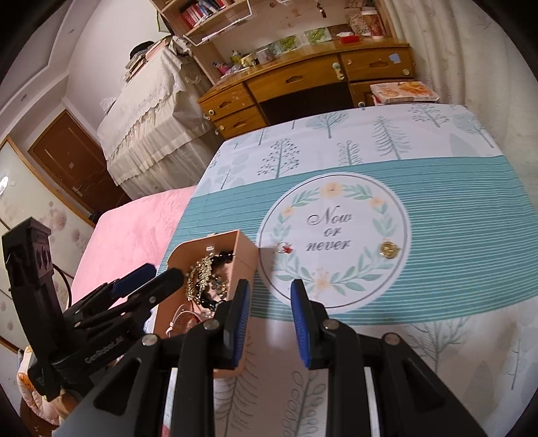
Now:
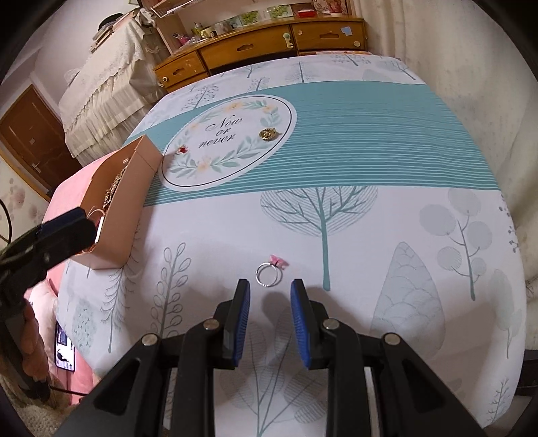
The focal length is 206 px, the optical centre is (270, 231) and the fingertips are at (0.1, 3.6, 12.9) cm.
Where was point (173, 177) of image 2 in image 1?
[283, 287]
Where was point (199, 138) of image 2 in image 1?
[303, 235]
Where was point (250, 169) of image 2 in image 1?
[378, 297]
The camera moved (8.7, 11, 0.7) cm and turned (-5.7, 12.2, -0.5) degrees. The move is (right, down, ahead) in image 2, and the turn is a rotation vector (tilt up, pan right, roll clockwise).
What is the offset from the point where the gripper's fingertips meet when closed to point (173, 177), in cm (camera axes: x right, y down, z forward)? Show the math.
In image 1: (283, 287)
Lens distortion: too large to triangulate
Estimated depth ≈ 23.2 cm
Right of the camera ≈ -12.1 cm
Down from the camera ≈ -6.8 cm
From the fingertips = (right, down, depth) − fingertips = (-12.1, -6.8, 23.2) − (0.1, 3.6, 12.9) = (-12.2, -10.4, 10.3) cm
Would closing now pinch that exact spot? no
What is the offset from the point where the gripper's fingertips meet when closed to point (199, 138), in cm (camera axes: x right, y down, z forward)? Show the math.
In image 1: (303, 235)
Lens distortion: too large to triangulate
Estimated depth ≈ 25.9 cm
Right of the camera ≈ -10.1 cm
Down from the camera ≈ -13.2 cm
From the fingertips = (right, down, depth) − fingertips = (-10.1, -13.2, 25.9) − (0.1, 3.6, 12.9) = (-10.2, -16.8, 13.0) cm
Would closing now pinch that exact spot? no
